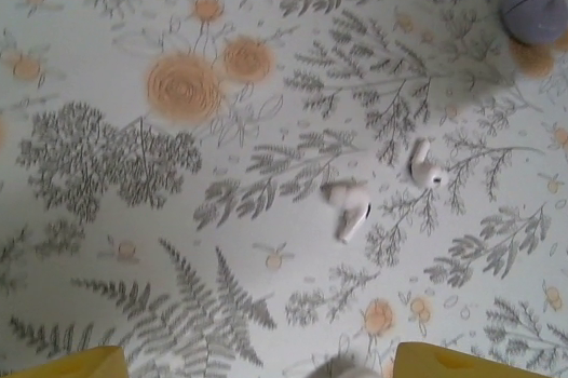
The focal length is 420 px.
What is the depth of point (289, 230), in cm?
22.4
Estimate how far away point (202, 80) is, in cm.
23.1
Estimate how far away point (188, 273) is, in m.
0.205
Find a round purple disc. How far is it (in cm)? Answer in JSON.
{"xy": [533, 8], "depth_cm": 29.0}
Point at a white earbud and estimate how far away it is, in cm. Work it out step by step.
Pixel: (428, 175)
Opposite edges: (415, 151), (436, 186)
Apparent span = sqrt((436 - 415)^2 + (186 - 151)^2) = 41 px
Actual span: about 2.5 cm
Distance from the camera = focal length * actual span / apparent span = 420 * 2.5 / 41 = 25.6 cm
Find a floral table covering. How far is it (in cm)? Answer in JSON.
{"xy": [131, 121], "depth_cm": 21.5}
